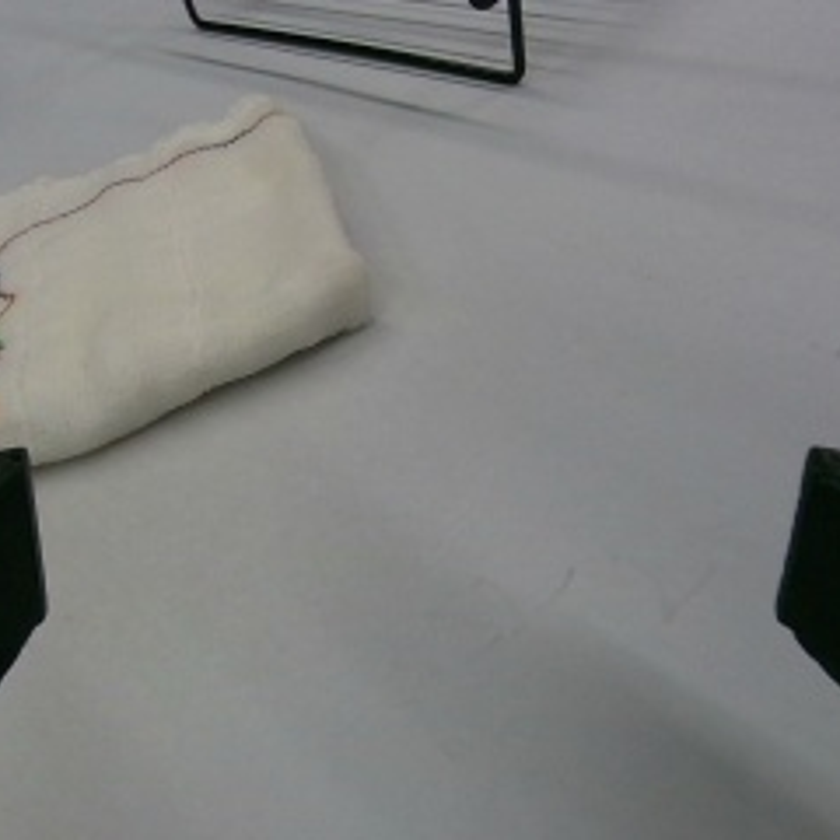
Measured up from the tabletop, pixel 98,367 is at 0.017 m.
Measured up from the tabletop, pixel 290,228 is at 0.020 m.
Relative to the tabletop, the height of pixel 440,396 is 0.000 m.
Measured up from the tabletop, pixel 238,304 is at 0.017 m.
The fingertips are 0.049 m off the tabletop.
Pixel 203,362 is 0.015 m above the tabletop.
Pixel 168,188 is 0.020 m above the tabletop.
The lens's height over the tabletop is 0.137 m.
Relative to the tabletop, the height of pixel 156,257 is 0.018 m.
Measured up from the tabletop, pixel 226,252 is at 0.018 m.
